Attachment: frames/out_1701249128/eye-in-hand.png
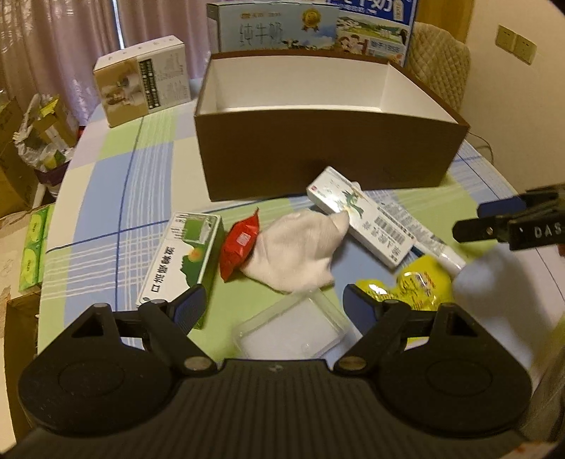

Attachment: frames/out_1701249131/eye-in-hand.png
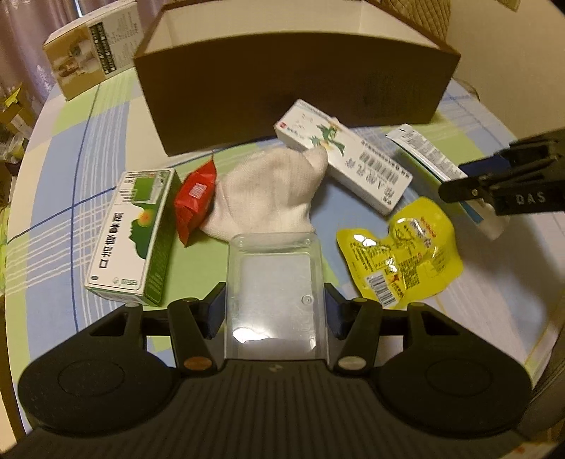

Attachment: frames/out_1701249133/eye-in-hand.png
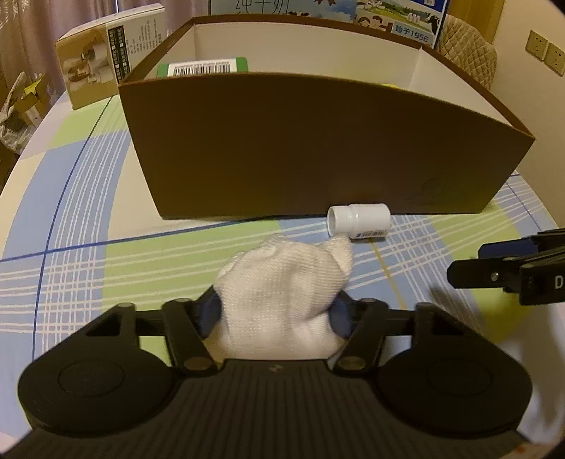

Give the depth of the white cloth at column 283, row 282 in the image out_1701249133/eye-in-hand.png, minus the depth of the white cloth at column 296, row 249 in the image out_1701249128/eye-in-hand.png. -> -4.7 in
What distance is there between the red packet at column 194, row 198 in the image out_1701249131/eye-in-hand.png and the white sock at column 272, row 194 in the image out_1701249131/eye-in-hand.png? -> 2.2 in
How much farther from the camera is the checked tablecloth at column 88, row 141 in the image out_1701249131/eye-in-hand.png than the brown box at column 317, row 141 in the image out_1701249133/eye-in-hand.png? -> 4.8 in
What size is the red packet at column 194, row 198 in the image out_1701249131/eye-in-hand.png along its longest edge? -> 2.6 in
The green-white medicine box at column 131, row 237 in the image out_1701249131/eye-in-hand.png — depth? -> 7.0 in
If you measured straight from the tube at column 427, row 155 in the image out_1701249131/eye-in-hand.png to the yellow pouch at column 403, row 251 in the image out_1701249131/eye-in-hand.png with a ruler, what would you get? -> 3.5 in
